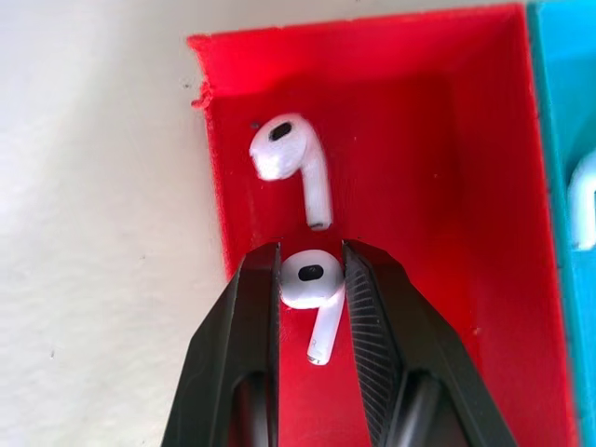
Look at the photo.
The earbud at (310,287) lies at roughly 9.4 centimetres from the camera.
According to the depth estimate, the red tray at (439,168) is 11.1 centimetres from the camera.
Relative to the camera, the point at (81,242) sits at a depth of 11.5 centimetres.
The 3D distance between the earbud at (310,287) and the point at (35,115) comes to 10.1 centimetres.
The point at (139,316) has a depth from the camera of 11.5 centimetres.
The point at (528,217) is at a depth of 9.0 centimetres.
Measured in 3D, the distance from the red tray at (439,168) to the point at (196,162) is 7.4 centimetres.
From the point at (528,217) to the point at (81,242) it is 12.7 centimetres.
